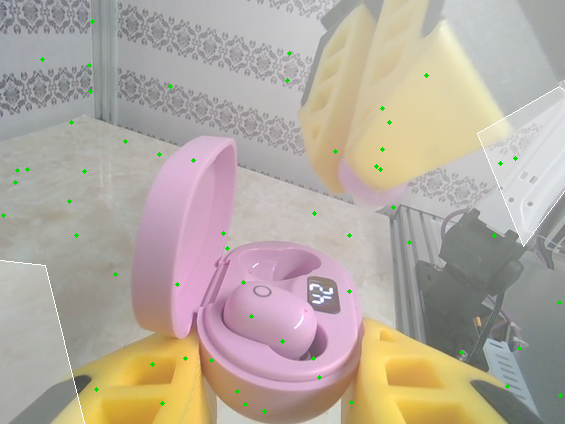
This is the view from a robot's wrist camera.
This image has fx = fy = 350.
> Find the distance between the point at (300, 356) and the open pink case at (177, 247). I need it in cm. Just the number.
3.6
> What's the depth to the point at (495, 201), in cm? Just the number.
40.2
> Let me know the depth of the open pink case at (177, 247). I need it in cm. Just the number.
6.1
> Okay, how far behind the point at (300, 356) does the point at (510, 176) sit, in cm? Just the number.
32.3
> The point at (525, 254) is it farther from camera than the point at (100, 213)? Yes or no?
yes
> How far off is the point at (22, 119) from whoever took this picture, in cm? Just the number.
64.3
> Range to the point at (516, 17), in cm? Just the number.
8.9
